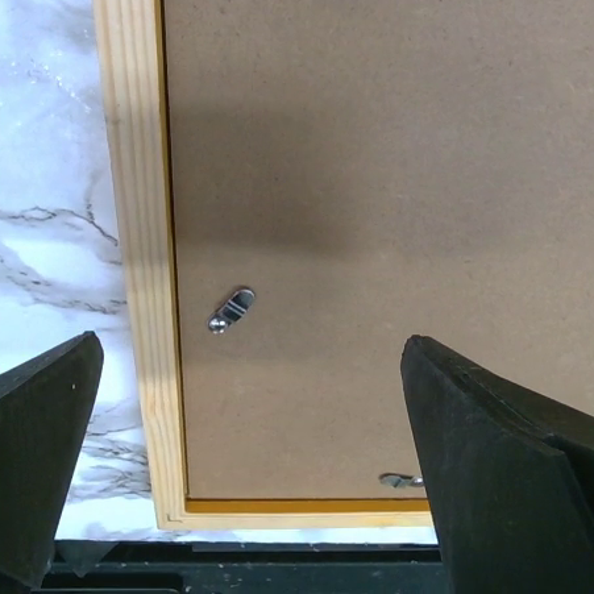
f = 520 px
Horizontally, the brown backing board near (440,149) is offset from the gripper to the right.
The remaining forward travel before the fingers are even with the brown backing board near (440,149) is fifty-eight millimetres.
